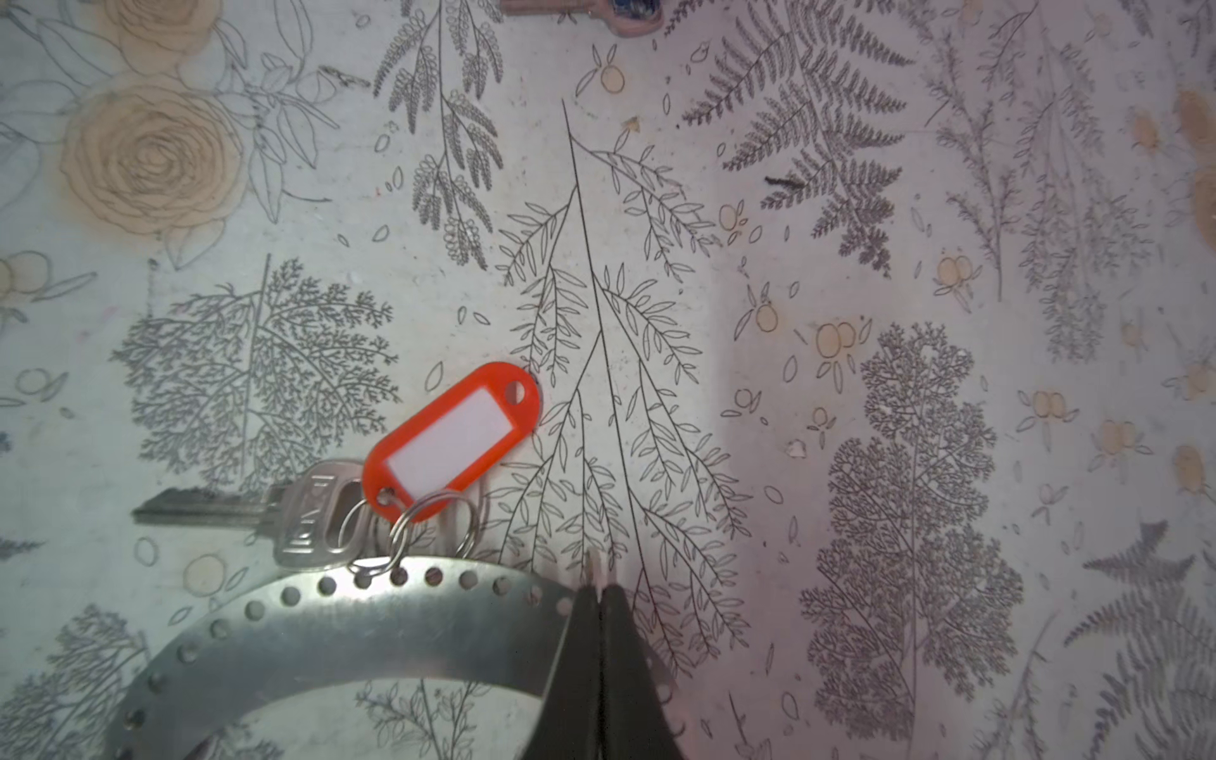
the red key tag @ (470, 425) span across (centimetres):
2.2
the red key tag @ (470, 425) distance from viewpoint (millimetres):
114
